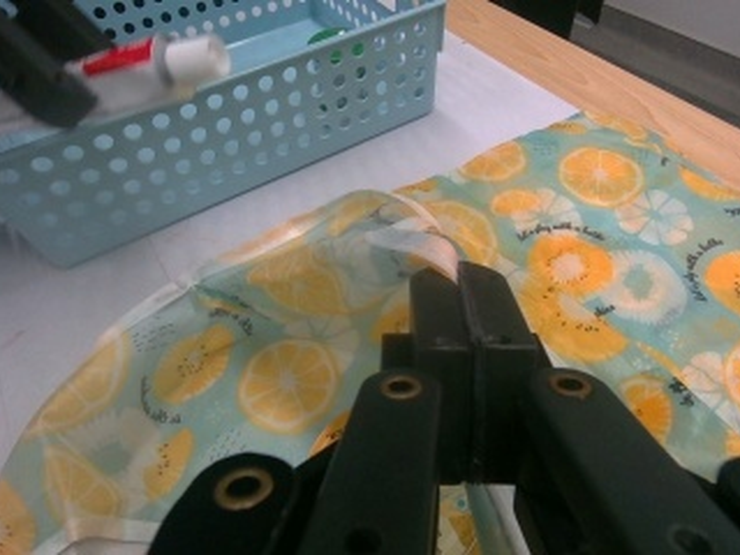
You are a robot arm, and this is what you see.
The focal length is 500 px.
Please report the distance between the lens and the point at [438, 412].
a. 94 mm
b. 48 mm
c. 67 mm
c. 67 mm

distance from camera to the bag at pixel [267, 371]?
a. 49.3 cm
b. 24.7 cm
b. 24.7 cm

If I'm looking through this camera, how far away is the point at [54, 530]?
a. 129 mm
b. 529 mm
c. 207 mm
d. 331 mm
c. 207 mm

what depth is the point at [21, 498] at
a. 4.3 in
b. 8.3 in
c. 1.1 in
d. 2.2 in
b. 8.3 in

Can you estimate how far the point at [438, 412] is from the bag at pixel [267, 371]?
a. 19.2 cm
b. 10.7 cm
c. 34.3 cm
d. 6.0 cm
a. 19.2 cm

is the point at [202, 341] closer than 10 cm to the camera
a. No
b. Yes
a. No

